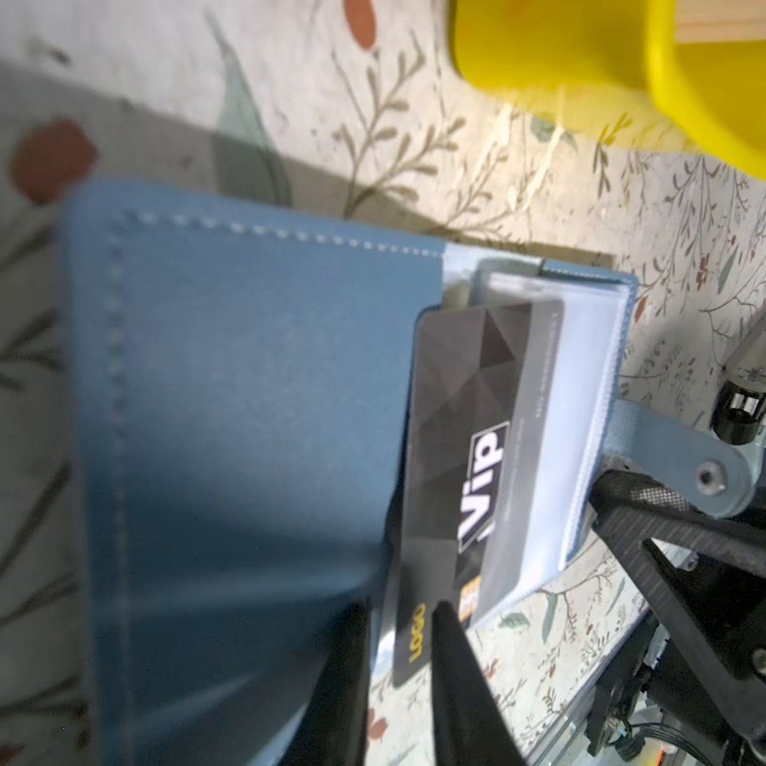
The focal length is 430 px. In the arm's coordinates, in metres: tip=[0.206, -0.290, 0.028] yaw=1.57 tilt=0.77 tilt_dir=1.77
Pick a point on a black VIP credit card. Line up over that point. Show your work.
Black VIP credit card: pixel (485, 349)
Where the gripper would land: (392, 622)
Gap right in the picture ~ 0.028 m
Gap up in the picture ~ 0.054 m
Picture right, in the arm's axes = (cos(yaw), sin(yaw)) = (cos(1.57), sin(1.57)) = (0.001, 1.000)
Picture up, in the arm's axes = (-sin(yaw), cos(yaw)) = (-1.000, 0.001)
Move = gap right * picture right + gap up * picture up = 0.028 * (0.001, 1.000) + 0.054 * (-1.000, 0.001) = (-0.054, 0.028) m
Goal = tip + move = (0.206, -0.290) + (-0.054, 0.028) = (0.152, -0.262) m
Length of the move = sqrt((-0.054)**2 + 0.028**2) = 0.061 m
Lined up already (within 0.02 m)? 0.061 >= 0.02, so no
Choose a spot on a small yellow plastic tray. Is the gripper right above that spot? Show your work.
Small yellow plastic tray: pixel (592, 65)
Where the gripper would land: (392, 622)
Gap right in the picture ~ 0.019 m
Gap up in the picture ~ 0.099 m
Picture right, in the arm's axes = (cos(yaw), sin(yaw)) = (cos(1.57), sin(1.57)) = (0.001, 1.000)
Picture up, in the arm's axes = (-sin(yaw), cos(yaw)) = (-1.000, 0.001)
Move = gap right * picture right + gap up * picture up = 0.019 * (0.001, 1.000) + 0.099 * (-1.000, 0.001) = (-0.099, 0.019) m
Goal = tip + move = (0.206, -0.290) + (-0.099, 0.019) = (0.107, -0.271) m
Length of the move = sqrt((-0.099)**2 + 0.019**2) = 0.101 m
Lined up (within 0.02 m)? 0.101 >= 0.02, so no
